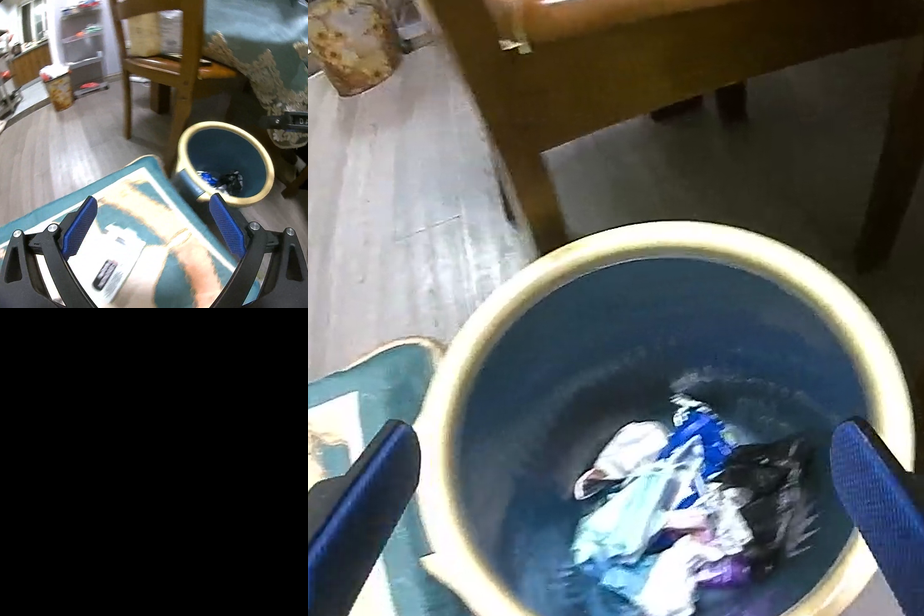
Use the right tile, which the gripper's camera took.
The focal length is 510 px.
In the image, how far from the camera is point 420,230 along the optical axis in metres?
0.748

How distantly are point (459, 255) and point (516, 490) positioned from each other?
0.442m

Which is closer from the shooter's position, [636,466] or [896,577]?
[896,577]

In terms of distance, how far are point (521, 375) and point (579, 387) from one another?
0.076m

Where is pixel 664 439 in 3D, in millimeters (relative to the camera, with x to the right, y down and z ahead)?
(42, 116, 439)

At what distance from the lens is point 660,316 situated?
368 millimetres

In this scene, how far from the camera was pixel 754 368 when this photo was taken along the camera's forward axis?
0.380 metres

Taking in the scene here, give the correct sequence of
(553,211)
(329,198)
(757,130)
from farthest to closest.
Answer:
(329,198), (757,130), (553,211)

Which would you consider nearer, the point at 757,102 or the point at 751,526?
the point at 751,526

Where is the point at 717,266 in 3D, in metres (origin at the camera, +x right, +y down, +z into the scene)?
(0.063, -0.025, 0.313)

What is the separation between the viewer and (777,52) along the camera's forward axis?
0.862 ft

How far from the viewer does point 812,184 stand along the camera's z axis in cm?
66.4

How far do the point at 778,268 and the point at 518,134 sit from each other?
166 mm

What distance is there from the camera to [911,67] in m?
0.336

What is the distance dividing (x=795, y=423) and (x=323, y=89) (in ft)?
4.631

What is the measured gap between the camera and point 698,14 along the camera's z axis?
0.744 feet

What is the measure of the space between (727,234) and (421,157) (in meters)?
0.728

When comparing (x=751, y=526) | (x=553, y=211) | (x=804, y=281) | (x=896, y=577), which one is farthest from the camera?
(x=751, y=526)

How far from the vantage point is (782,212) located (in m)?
0.645

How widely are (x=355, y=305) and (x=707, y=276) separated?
1.886ft

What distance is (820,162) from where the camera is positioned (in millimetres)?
683

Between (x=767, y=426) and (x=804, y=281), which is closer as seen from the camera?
(x=804, y=281)

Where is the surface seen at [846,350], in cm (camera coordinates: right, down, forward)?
(12.7, 2.4, 26.3)
